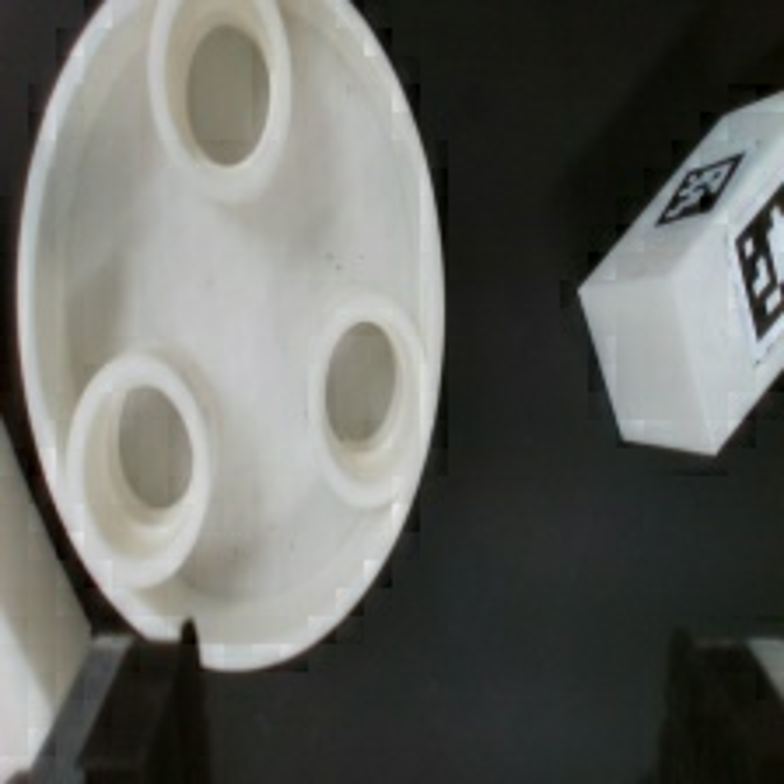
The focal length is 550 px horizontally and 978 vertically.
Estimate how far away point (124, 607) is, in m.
0.134
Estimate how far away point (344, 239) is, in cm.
15.8
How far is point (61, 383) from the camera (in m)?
0.137
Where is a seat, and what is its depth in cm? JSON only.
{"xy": [211, 316], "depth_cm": 15.2}
